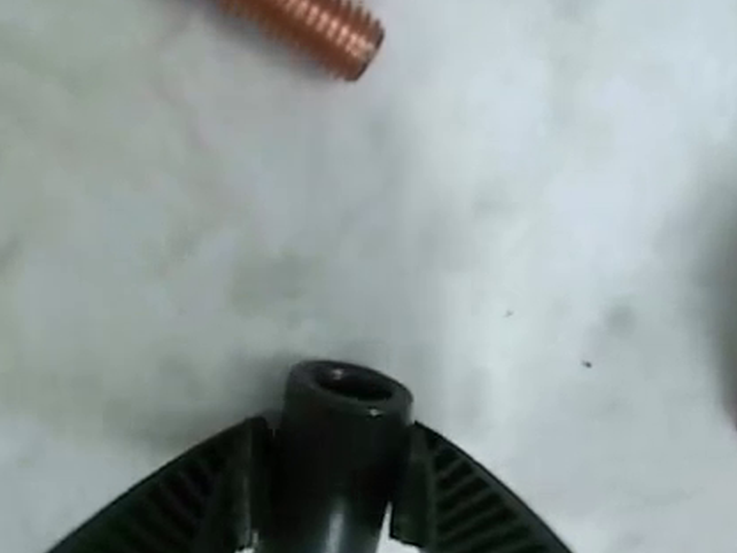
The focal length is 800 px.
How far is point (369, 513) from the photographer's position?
109 millimetres

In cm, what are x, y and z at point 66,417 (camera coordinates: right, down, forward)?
(-4.3, 2.0, 11.2)

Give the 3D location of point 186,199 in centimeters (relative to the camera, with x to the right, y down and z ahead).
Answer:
(-2.5, -1.0, 10.8)

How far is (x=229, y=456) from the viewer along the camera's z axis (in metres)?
0.106

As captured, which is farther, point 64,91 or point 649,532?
point 649,532

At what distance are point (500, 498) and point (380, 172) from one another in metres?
0.046

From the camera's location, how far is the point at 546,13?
0.108 m

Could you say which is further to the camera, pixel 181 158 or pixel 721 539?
pixel 721 539

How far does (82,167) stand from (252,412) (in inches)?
1.63

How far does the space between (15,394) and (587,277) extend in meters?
0.083

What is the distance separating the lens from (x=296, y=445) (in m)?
0.107

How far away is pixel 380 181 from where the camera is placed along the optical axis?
110mm

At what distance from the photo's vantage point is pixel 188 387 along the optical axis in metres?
0.113

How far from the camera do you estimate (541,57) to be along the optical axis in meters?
0.109

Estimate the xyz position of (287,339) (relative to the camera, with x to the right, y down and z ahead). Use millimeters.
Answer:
(-11, 9, 113)

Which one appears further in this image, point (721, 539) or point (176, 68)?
point (721, 539)

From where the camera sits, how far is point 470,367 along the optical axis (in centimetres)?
11.7

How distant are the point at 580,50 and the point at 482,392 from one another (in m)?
0.049

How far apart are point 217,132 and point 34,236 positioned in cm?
2.9

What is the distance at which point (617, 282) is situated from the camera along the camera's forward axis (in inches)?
4.58
